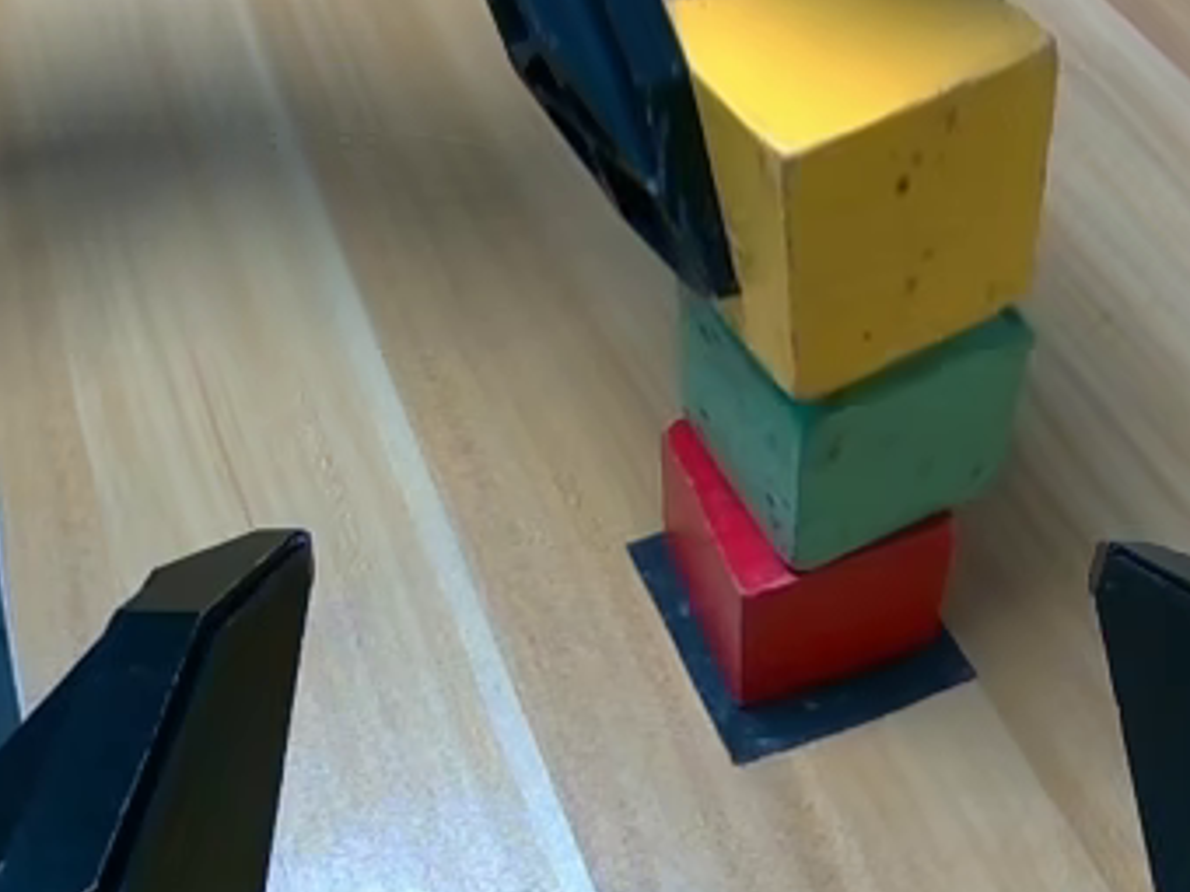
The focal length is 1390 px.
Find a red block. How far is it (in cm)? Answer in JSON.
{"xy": [806, 596], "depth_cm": 23.2}
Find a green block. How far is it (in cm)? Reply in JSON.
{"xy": [859, 432], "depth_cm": 20.6}
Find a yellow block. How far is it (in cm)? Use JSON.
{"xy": [866, 162], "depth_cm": 16.9}
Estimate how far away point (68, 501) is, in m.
0.293
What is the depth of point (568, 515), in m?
0.284
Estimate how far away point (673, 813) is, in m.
0.241
